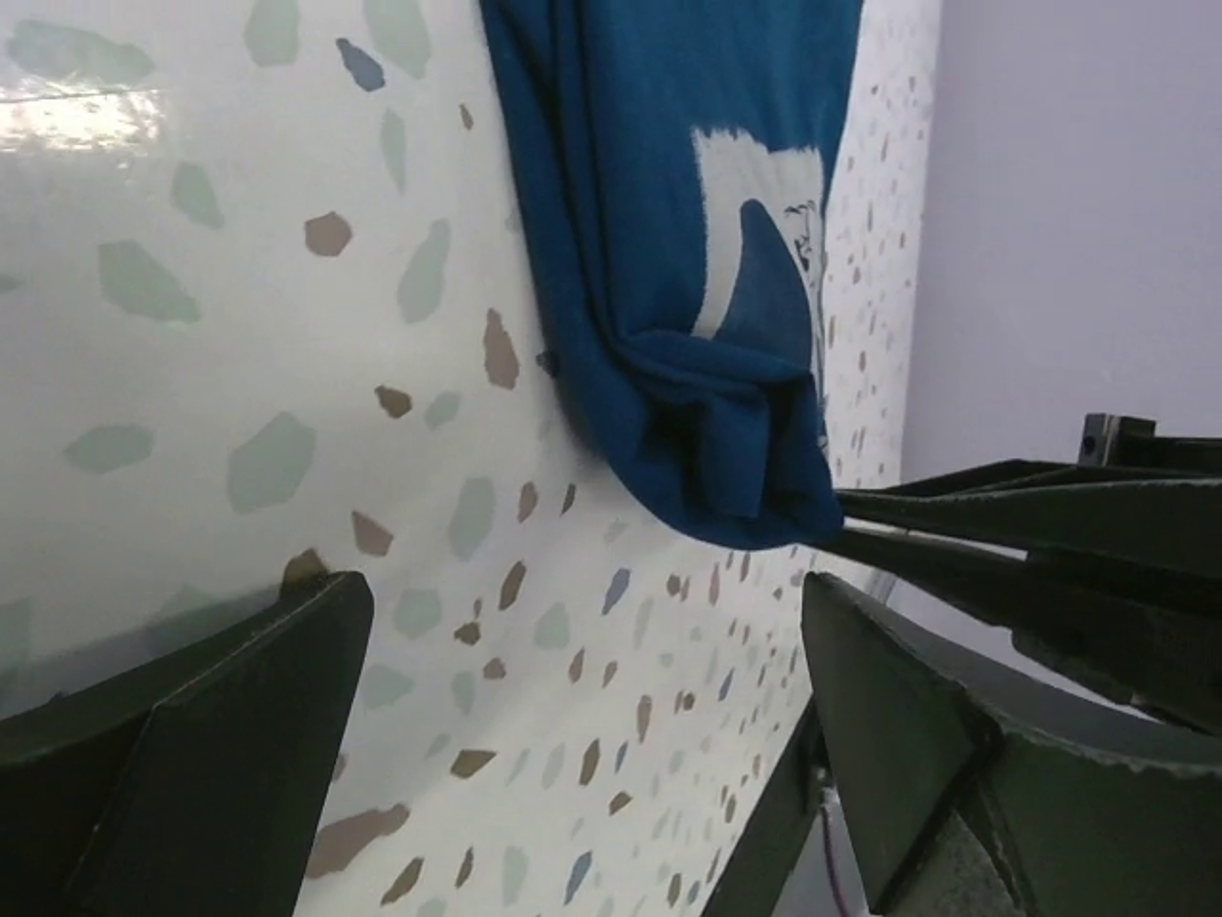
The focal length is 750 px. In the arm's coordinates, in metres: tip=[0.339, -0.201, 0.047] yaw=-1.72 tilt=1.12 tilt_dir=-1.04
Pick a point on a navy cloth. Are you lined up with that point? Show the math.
Navy cloth: pixel (676, 125)
Spot straight below the gripper: (427, 547)
Error right in the picture ≈ 0.067 m
Error up in the picture ≈ 0.098 m
Picture right, in the arm's axes = (cos(yaw), sin(yaw)) = (cos(-1.72), sin(-1.72)) = (-0.149, -0.989)
Picture up, in the arm's axes = (-sin(yaw), cos(yaw)) = (0.989, -0.149)
Move = error right × picture right + error up × picture up = 0.067 × (-0.149, -0.989) + 0.098 × (0.989, -0.149) = (0.087, -0.081) m
Target = tip + move = (0.339, -0.201) + (0.087, -0.081) = (0.426, -0.282) m
Distance to move = √(0.087² + (-0.081)²) = 0.119 m
Lined up (within 0.02 m)? 0.119 ≥ 0.02, so no
